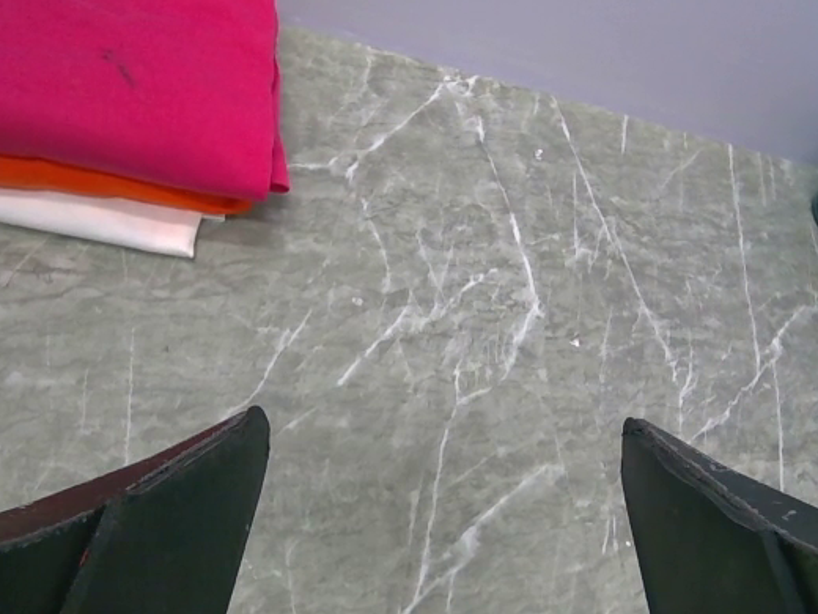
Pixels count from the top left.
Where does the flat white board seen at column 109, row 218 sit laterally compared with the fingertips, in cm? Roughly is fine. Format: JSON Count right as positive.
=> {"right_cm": -22}
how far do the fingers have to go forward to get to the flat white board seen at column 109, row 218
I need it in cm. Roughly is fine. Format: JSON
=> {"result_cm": 22}
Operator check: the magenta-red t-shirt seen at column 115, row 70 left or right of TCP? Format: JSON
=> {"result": "left"}
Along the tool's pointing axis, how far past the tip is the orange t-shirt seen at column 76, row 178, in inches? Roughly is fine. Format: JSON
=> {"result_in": 9}
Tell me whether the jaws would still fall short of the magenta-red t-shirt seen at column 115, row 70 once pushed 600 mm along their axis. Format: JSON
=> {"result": false}
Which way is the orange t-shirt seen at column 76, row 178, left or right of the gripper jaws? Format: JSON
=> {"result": "left"}
